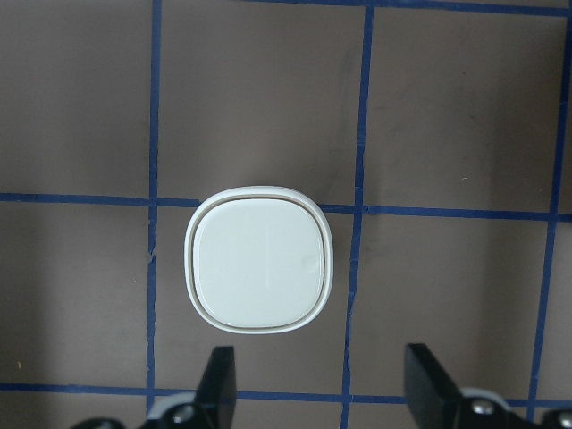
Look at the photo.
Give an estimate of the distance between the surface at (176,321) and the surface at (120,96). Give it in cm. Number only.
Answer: 27.2
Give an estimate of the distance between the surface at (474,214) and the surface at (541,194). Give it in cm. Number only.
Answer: 8.3
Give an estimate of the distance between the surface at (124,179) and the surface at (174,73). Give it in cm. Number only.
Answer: 13.5
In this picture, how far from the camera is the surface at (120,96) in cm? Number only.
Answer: 47.0
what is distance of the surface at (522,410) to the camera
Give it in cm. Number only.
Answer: 51.9
